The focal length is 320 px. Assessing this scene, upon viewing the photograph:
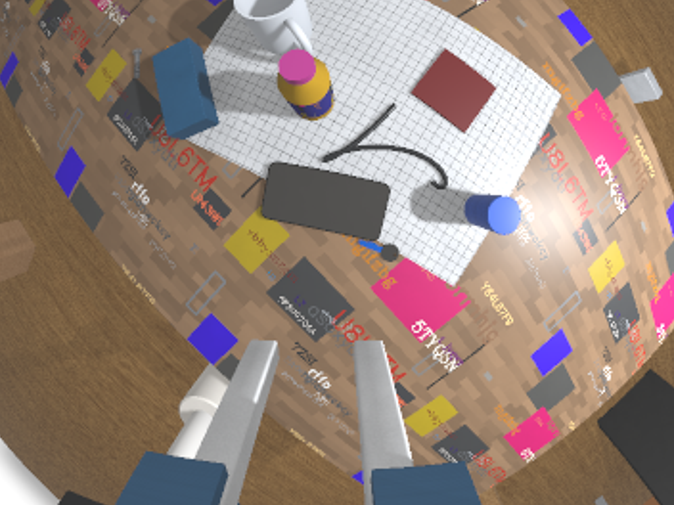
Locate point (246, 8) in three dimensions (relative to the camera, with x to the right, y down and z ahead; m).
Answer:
(-0.098, -0.269, 0.277)

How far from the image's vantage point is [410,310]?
1.315 ft

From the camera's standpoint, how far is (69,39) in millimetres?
337

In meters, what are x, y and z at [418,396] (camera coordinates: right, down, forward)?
(0.118, 0.207, 0.426)

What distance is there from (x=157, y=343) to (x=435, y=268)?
4.690 feet

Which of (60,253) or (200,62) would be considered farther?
(60,253)

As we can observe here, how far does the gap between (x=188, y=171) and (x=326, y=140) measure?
0.18m

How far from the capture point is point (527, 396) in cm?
42.0

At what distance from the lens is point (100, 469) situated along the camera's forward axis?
163.6 centimetres

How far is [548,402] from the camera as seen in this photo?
42.1cm

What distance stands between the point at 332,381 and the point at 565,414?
0.43 meters

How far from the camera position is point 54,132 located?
0.37m

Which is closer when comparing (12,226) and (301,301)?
(301,301)

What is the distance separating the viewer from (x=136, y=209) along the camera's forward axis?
391 mm

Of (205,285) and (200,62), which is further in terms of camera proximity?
(205,285)

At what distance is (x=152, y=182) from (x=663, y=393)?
2.41 metres

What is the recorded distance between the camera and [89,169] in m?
0.38
